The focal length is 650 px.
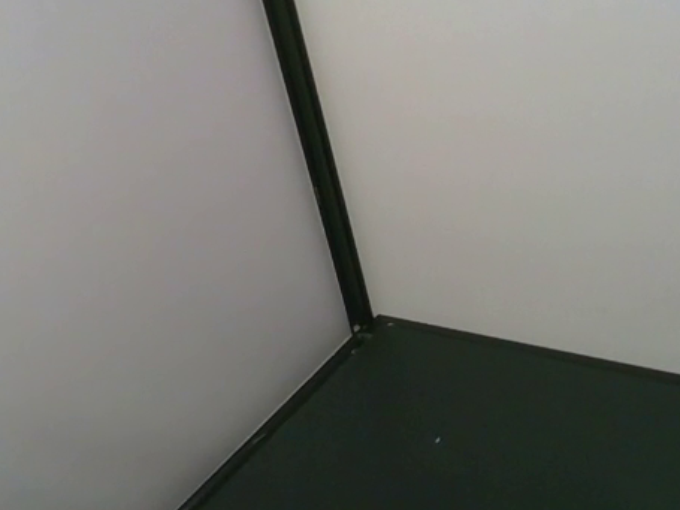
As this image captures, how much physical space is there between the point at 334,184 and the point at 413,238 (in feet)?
0.45

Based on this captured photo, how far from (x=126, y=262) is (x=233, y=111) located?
243mm

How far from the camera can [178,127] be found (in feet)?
2.45

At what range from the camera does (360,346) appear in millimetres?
964

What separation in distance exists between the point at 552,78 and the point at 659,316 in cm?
29.3

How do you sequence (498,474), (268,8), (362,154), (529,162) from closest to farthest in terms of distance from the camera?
(498,474) < (529,162) < (268,8) < (362,154)

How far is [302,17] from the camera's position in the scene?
2.771ft

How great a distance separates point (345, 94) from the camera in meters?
0.87

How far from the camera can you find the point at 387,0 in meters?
0.76

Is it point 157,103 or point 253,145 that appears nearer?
point 157,103

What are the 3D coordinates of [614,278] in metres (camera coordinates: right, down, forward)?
(0.306, 0.027, 0.784)

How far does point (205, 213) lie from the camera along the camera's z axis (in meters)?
0.80

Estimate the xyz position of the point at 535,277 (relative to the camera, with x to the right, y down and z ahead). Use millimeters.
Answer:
(236, 28, 840)

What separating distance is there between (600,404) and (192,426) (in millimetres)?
479

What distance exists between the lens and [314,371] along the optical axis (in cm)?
100.3

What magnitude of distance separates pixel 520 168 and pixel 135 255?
0.45 m

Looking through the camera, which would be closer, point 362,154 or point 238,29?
point 238,29

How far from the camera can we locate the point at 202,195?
789mm

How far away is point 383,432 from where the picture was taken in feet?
2.60

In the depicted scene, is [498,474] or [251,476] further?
[251,476]

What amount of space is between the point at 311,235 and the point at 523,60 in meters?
0.39

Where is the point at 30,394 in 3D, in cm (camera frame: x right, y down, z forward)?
(-31.9, 14.4, 62.9)

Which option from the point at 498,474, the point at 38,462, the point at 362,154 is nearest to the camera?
the point at 38,462
